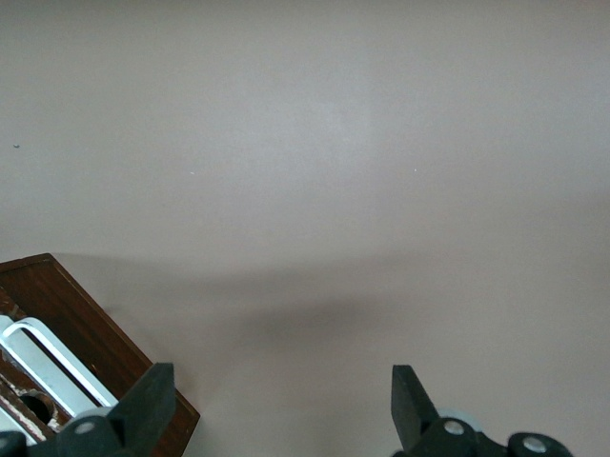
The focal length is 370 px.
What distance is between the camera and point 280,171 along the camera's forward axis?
54.8 centimetres

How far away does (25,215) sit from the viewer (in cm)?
55.9

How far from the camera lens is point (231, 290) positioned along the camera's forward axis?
579mm

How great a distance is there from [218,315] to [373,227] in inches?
11.00

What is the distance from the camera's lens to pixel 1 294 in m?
0.448

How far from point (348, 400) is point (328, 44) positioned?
55.2cm

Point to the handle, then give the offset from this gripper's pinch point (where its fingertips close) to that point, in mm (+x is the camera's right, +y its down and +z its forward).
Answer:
(48,357), offset (-286, 90, 258)

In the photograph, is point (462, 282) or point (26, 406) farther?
point (462, 282)

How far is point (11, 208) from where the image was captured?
55.7 centimetres

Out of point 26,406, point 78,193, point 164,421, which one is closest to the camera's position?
point 164,421

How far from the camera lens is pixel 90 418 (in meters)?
0.106

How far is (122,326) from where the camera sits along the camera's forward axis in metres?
0.590

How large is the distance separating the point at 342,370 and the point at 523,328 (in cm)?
29.7

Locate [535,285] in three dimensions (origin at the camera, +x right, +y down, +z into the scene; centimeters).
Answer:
(35.6, 8.1, 57.5)

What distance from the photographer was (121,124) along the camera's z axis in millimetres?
538

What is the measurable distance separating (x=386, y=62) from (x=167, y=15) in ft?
1.034

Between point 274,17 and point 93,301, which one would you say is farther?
point 93,301

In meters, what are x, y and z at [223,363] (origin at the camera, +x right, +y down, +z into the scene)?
(-0.137, 0.211, 0.599)
